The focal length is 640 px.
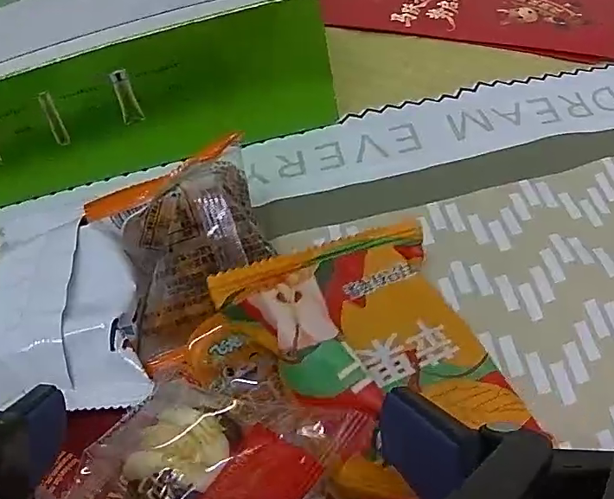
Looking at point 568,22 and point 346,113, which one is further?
point 568,22

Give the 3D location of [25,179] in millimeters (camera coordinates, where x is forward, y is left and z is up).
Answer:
(290, 135, 34)

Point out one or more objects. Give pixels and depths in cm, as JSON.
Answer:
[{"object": "white pouch", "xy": [50, 314], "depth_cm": 20.4}, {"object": "orange packet", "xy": [361, 331], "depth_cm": 18.1}, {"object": "brown snack bag", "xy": [197, 236], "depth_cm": 20.8}, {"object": "red envelope", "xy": [474, 11], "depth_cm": 36.9}]

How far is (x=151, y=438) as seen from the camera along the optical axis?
0.158 m

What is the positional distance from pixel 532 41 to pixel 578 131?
8.5 centimetres

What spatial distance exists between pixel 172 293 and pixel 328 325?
56 millimetres

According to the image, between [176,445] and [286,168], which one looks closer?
[176,445]

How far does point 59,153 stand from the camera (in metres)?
0.283

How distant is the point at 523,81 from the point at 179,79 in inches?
6.71

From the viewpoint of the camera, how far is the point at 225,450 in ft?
0.494

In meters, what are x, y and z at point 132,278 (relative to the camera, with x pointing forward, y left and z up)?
(0.218, 0.060, -0.010)

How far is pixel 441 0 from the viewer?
1.259 feet

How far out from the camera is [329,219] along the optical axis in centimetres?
25.8

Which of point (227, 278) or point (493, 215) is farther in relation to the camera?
point (493, 215)

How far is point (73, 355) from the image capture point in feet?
0.643

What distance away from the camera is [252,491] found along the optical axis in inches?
5.57

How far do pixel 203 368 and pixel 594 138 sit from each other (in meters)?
0.200

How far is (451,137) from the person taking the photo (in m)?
0.282
